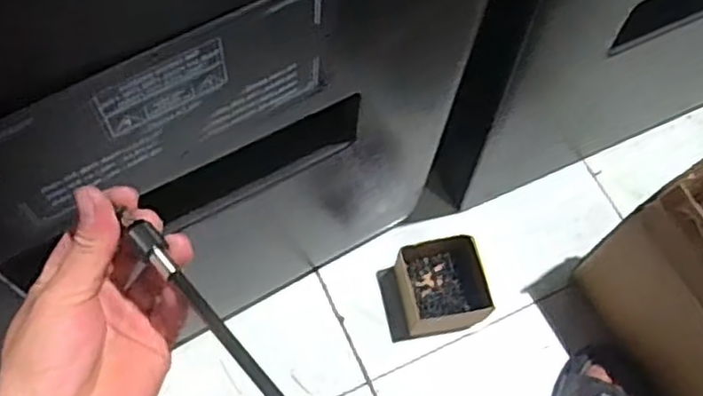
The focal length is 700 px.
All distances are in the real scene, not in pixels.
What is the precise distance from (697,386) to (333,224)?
45.4 cm

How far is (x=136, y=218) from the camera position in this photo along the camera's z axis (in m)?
0.346

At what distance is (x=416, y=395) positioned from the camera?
0.892 m

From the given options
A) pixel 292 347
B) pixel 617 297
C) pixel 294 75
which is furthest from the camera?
pixel 292 347

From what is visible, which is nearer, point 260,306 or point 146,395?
point 146,395

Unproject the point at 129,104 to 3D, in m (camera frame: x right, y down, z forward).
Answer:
(-0.125, -0.053, 0.391)

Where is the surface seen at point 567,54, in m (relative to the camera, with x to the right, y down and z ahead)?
(0.259, -0.172, 0.834)

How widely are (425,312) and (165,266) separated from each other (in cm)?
56.4

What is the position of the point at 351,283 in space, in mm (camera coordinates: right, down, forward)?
(1, 108, 880)

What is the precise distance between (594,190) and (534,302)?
8.01 inches

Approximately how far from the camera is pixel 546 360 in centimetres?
85.7

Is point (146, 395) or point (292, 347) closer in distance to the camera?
point (146, 395)

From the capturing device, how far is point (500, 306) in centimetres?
88.7

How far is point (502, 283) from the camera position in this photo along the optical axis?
0.908 m

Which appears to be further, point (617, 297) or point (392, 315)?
point (392, 315)

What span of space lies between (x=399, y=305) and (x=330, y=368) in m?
0.115

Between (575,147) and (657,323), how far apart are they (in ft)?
0.987

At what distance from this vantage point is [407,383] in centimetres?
89.6

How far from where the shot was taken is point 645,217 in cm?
69.1

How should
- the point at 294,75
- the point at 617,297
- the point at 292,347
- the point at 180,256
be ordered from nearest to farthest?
the point at 180,256, the point at 294,75, the point at 617,297, the point at 292,347

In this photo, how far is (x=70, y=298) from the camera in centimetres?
32.9

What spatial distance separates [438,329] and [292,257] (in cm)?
20.5

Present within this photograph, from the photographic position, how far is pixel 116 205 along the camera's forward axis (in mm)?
345
